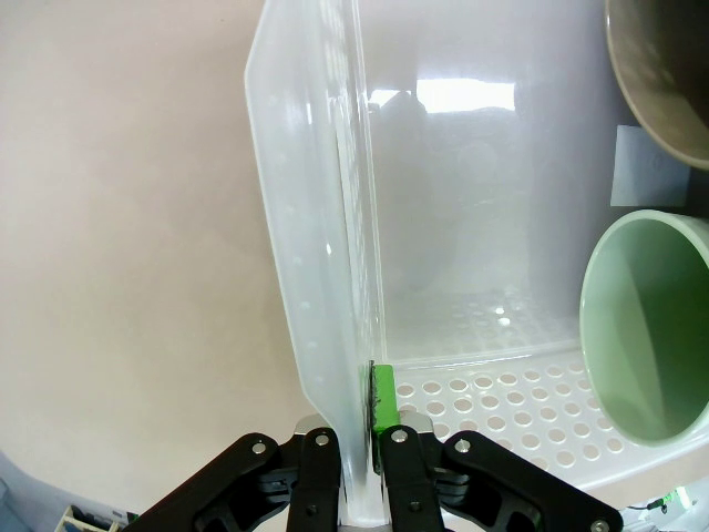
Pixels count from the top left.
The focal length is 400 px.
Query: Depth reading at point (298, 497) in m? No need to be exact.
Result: 0.08m
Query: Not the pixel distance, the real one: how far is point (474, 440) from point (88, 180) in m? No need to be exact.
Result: 0.19m
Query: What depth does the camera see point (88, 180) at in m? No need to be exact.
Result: 0.16m
